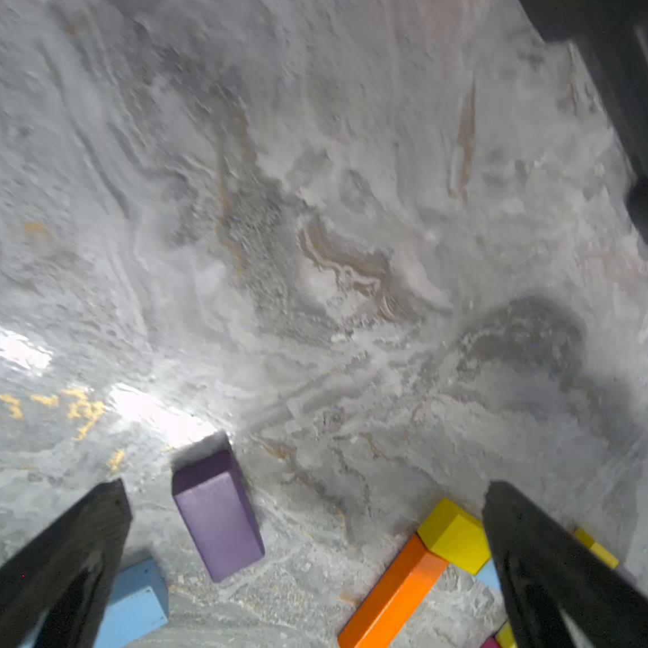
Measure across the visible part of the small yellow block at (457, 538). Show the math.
Physical span ≈ 3.3 cm
Endpoints: (444, 558), (473, 516)
Span in pixels = √((473 - 444)² + (558 - 516)²) = 51 px
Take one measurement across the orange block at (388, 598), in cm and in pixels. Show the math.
Physical span ≈ 3.0 cm
Endpoints: (374, 587), (410, 615)
Span in pixels = √((410 - 374)² + (615 - 587)²) = 46 px
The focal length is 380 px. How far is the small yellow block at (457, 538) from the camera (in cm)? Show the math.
Distance from the camera = focal length · physical span / span in pixels = 380 · 3.3 / 51 = 24.6 cm
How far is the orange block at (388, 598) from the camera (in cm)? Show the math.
Distance from the camera = focal length · physical span / span in pixels = 380 · 3.0 / 46 = 24.8 cm
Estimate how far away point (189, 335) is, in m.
0.171
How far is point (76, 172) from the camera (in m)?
0.141
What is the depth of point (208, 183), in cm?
15.6
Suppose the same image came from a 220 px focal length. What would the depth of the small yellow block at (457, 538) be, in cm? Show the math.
Distance from the camera = focal length · physical span / span in pixels = 220 · 3.3 / 51 = 14.2 cm
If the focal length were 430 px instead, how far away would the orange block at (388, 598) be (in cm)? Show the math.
Distance from the camera = focal length · physical span / span in pixels = 430 · 3.0 / 46 = 28.0 cm
